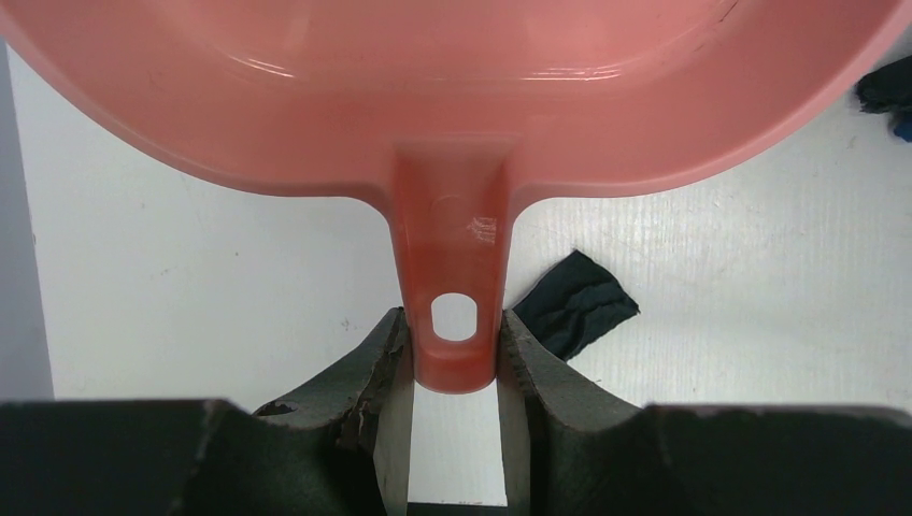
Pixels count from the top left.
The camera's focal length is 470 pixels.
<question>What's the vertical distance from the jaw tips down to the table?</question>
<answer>about 14.4 centimetres</answer>
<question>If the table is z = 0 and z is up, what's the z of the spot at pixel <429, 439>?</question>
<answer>about 0.0 centimetres</answer>
